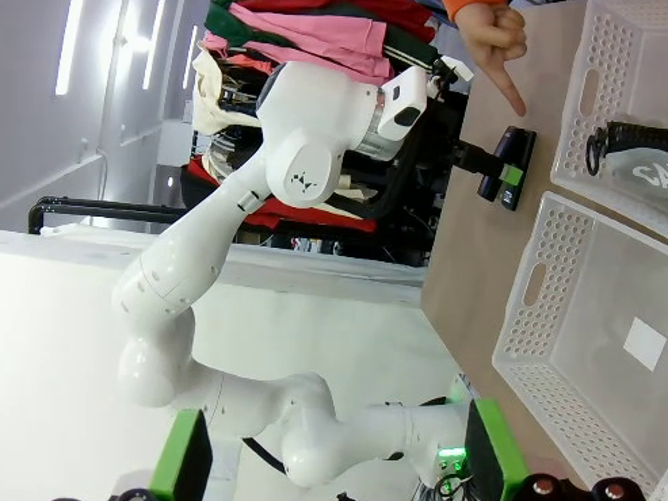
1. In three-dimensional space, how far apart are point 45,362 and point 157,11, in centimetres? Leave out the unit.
365.0
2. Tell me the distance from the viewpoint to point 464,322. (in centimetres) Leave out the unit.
79.6
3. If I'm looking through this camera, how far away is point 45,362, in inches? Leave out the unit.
70.3
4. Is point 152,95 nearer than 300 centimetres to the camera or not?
no
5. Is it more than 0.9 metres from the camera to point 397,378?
yes
